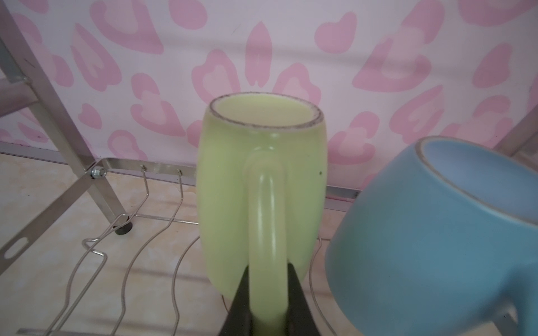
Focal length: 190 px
[request] Aligning with the blue mug at pixel (432, 253). Lateral correction? Vertical correction? A rough figure will do.
[reply] right by 7 cm / up by 2 cm
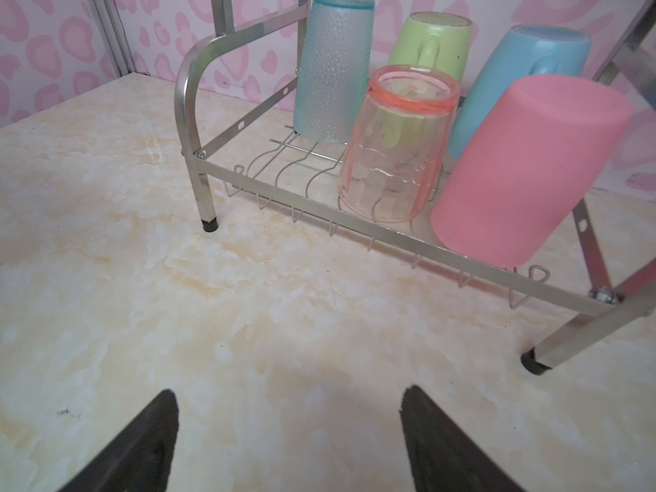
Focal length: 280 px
[request] Aligning with the blue mug at pixel (534, 50). Lateral correction? Vertical correction? A rough figure will do.
[reply] right by 20 cm / up by 12 cm
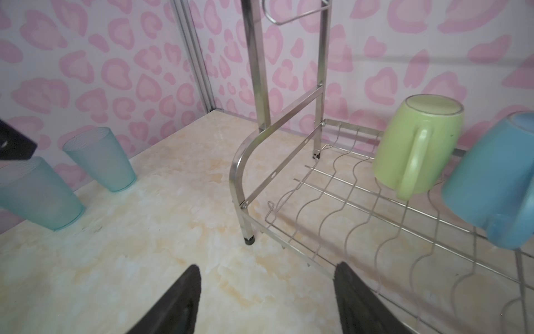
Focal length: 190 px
[request] Aligning with the green mug at pixel (420, 138). Lateral correction? Vertical correction? A rough figure will do.
[reply] right by 18 cm / up by 2 cm
